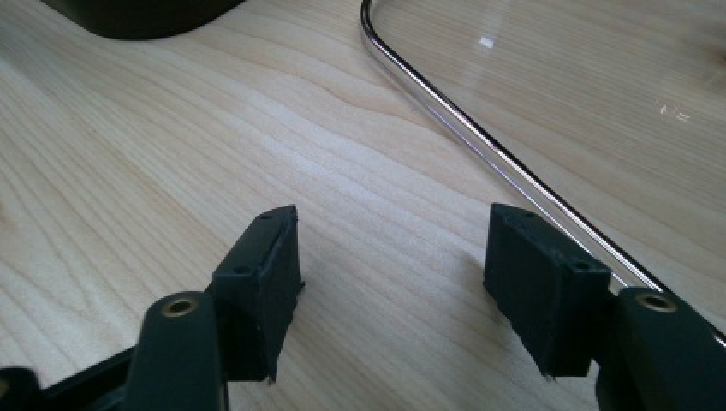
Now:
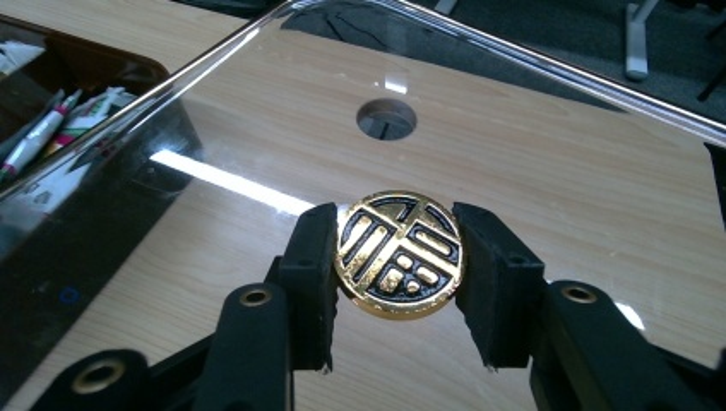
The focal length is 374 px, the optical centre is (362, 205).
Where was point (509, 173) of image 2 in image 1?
out of view
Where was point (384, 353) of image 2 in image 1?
[660, 38]
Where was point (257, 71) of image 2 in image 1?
out of view
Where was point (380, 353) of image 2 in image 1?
[655, 38]
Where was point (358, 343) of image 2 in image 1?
[624, 26]
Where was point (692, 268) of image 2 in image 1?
out of view
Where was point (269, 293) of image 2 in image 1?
on the gripper
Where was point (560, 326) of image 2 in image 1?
on the gripper
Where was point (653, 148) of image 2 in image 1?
out of view
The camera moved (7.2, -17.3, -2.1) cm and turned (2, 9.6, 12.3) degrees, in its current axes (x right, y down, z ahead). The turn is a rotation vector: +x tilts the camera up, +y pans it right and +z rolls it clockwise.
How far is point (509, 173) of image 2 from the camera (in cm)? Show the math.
Same point in image 1: out of view, so can't triangulate
Depth ≈ 27.8 cm
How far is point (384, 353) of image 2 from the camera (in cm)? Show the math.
Same point in image 1: (660, 38)
Lens distortion: small
With the camera's turn undone = (660, 38) rotated by (-2, -9.6, -12.3) degrees = (531, 22)
Shift in y = 22 - 353 = -331 px
Pixels from centre = 22 - 205 = -183 px
Depth = (focal length × move down - pixels from centre × move ahead) / shift = (374 × (-17.3) - (-183) × (-2.1)) / (-331) = (-6470.2 - 384.3) / (-331) = -6854.5 / (-331) = 20.7 cm
